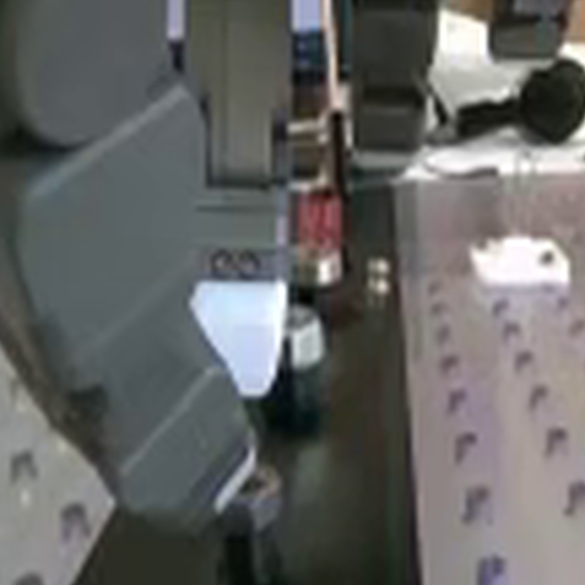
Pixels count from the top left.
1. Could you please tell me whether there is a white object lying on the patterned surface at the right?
Yes, there is a white object lying on it.
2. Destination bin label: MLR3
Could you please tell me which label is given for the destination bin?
MLR3
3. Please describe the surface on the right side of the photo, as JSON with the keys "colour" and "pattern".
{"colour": "pale greyish pink", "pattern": "rows of small dark marks"}
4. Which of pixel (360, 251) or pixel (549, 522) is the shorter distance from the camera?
pixel (549, 522)
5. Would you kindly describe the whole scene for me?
A large grey mechanical part fills much of the left side of this blurry view. To the right is a pale surface with rows of dark marks and a white object on it, with black items on a white area beyond. A dark strip of space runs between, with a red and white item near its upper end.
